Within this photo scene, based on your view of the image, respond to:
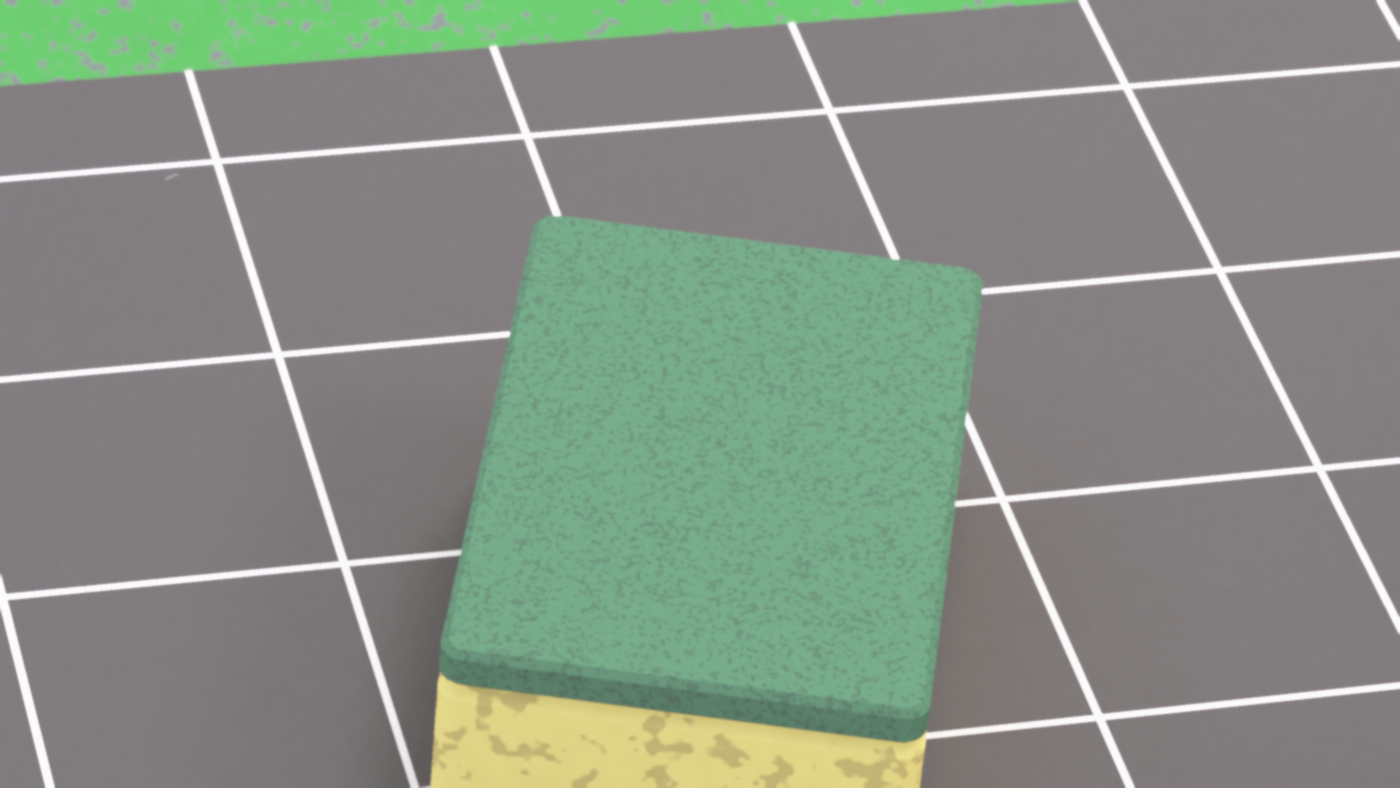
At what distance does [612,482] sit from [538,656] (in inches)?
1.49

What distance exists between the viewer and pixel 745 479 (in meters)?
0.862

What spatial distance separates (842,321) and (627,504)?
0.172 ft

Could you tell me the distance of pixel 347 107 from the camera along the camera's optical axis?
0.989m

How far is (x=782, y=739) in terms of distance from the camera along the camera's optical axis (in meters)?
0.832

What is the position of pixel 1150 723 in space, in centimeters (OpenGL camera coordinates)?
(6.2, -4.6, -88.9)

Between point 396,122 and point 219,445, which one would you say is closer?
point 219,445

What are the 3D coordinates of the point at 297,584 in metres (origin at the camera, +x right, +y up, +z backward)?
(-0.056, -0.027, -0.898)

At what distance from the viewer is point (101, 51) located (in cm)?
217.2

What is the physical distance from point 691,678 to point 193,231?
164 millimetres

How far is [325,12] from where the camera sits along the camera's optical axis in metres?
2.201

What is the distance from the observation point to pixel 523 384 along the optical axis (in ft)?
2.869

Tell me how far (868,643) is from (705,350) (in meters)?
0.064

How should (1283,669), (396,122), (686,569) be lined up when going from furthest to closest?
(396,122)
(1283,669)
(686,569)

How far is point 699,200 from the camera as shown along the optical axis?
0.977m

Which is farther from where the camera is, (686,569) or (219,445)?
(219,445)

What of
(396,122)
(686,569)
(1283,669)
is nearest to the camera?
(686,569)

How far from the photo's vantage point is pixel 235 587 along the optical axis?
35.31 inches

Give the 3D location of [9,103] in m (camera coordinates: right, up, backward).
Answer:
(-0.106, 0.044, -0.983)

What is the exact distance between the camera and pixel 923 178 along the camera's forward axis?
38.84 inches

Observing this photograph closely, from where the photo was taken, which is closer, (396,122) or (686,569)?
(686,569)

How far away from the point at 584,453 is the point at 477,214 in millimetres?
114

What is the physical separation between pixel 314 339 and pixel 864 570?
126mm
